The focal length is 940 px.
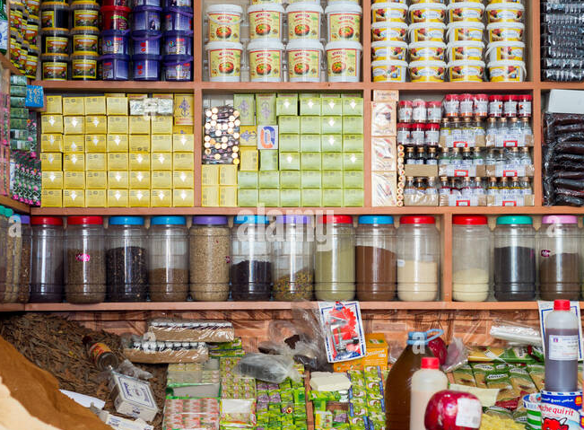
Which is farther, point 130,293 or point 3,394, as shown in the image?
point 130,293

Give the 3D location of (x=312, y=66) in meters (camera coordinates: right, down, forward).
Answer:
(0.08, -0.57, 3.66)

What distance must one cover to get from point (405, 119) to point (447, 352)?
3.33 ft

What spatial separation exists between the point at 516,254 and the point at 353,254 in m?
0.62

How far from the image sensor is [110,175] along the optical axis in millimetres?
3613

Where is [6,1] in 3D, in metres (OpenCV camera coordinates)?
(-0.92, -0.68, 3.06)

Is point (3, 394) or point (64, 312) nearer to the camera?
point (3, 394)

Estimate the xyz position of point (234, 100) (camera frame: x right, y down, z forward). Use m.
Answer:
(-0.22, -0.44, 3.71)

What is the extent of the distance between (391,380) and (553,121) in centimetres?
163

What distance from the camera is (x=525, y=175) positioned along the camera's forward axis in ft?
12.0

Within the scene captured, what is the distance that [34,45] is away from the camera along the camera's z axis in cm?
350

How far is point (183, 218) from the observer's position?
3610 mm

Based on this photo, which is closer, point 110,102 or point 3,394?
point 3,394

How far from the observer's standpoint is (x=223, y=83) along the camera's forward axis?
365 cm

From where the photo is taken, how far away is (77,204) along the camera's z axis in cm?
359

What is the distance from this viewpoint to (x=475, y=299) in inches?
140

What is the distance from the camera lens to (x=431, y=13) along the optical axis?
371cm

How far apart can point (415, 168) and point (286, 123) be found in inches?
20.9

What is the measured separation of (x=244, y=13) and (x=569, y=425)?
8.40 feet

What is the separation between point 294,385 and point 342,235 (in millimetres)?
671

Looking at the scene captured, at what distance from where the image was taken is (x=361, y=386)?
3198 mm
